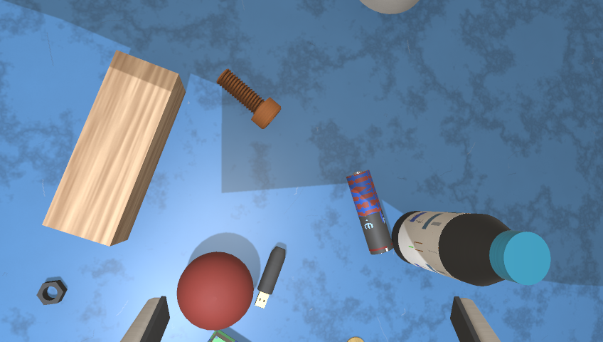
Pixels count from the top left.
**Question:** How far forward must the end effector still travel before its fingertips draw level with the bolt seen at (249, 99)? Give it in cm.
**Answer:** about 22.8 cm

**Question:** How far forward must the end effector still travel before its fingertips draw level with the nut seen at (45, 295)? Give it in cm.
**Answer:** about 13.8 cm

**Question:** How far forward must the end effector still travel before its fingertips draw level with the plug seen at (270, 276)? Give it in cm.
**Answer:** about 16.5 cm

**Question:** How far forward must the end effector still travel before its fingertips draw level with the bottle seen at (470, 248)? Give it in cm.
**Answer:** about 11.3 cm

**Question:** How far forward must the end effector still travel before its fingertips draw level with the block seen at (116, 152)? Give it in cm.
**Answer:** about 16.0 cm

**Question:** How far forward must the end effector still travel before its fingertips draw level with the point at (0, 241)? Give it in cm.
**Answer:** about 15.6 cm

